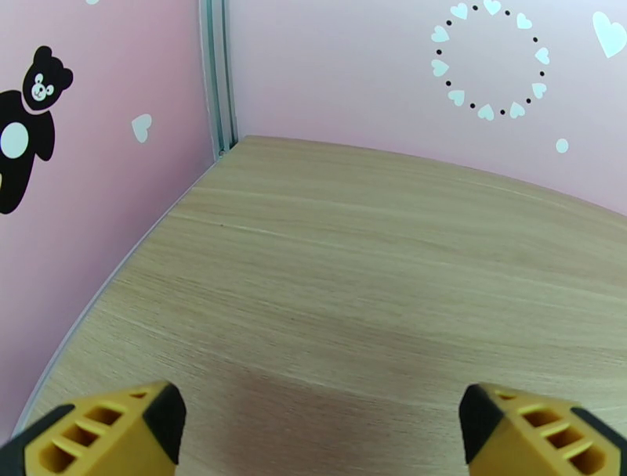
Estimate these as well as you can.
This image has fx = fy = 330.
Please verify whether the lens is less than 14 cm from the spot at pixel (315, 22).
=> no
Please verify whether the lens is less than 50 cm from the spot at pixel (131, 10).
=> yes
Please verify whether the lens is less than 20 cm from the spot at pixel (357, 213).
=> no
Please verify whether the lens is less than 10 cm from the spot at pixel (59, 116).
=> no
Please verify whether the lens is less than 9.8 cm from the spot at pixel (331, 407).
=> no
